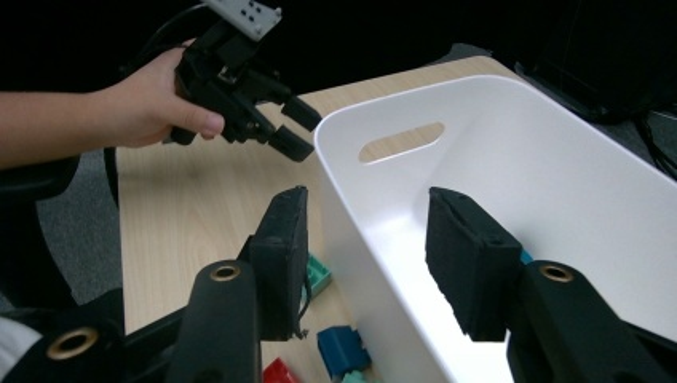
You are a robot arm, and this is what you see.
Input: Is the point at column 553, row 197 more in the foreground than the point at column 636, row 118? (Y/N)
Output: Y.
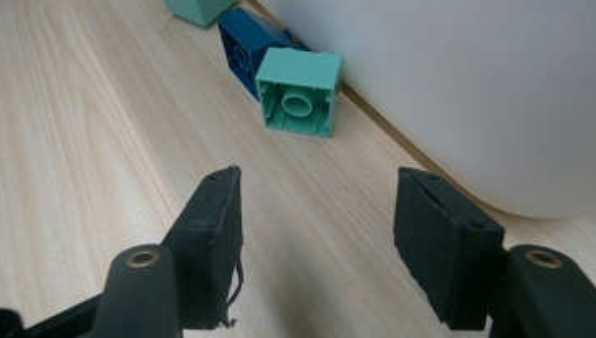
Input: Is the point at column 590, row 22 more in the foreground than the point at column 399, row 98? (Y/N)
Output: Y.
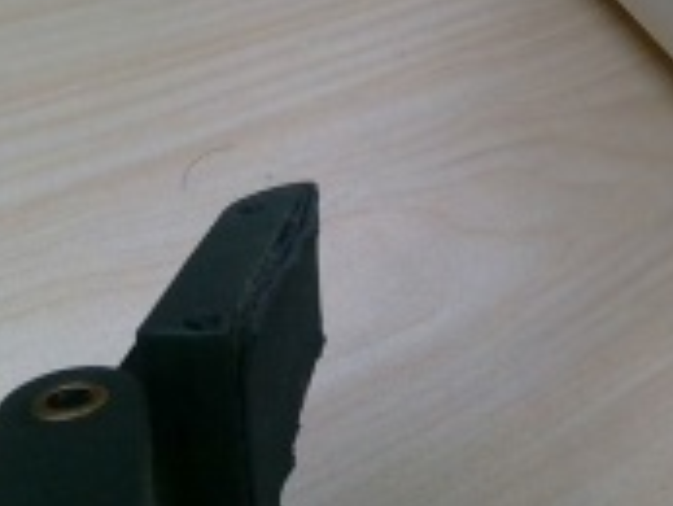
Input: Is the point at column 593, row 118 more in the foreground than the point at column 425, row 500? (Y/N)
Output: N.
